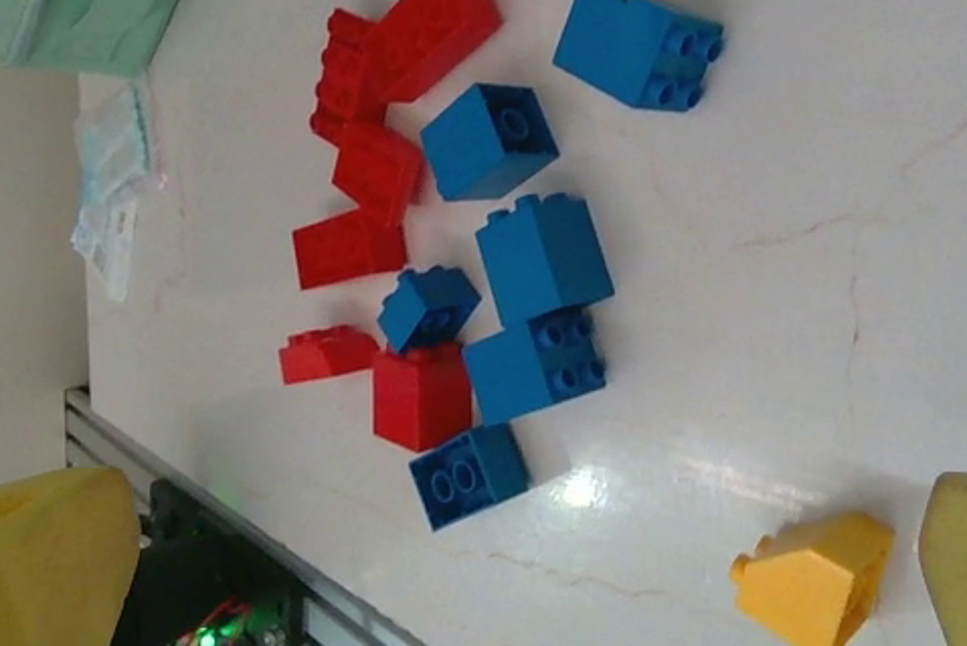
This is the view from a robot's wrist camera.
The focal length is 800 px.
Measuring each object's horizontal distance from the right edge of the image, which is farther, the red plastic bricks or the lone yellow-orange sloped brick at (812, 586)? the red plastic bricks
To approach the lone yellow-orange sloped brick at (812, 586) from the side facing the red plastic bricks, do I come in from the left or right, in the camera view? left
